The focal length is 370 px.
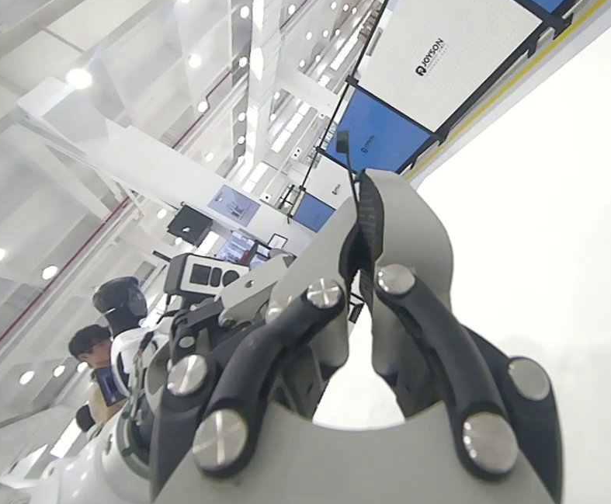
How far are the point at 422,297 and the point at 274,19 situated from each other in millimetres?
6682

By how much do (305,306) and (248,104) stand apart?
7124 mm

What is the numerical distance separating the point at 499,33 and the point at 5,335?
706.8 cm

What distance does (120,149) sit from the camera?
438.2 centimetres

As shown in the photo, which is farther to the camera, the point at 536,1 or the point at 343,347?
the point at 536,1

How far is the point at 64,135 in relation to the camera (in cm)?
399.9

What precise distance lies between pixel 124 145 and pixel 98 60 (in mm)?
1037

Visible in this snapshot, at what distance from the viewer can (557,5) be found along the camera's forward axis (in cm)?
172.5

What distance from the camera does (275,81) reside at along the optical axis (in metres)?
6.252

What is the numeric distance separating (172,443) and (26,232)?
625.7 cm

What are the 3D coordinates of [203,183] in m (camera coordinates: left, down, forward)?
(1.203, -0.898, 4.592)

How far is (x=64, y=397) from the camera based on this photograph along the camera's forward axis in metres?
6.813

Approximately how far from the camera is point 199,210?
15.284ft

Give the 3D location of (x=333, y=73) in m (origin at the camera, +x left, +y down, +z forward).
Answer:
(-0.572, -3.320, 6.060)

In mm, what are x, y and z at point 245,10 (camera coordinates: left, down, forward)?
(917, -3870, 5298)

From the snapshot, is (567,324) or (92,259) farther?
(92,259)

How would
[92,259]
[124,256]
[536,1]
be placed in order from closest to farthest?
[536,1], [92,259], [124,256]

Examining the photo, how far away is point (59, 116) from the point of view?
381.6 centimetres

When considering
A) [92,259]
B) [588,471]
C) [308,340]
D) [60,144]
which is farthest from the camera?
[92,259]

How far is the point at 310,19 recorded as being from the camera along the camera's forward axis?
19.383ft

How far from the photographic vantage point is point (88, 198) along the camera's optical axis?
18.191ft

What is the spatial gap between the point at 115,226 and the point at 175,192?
190.7 centimetres

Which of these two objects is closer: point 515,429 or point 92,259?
point 515,429
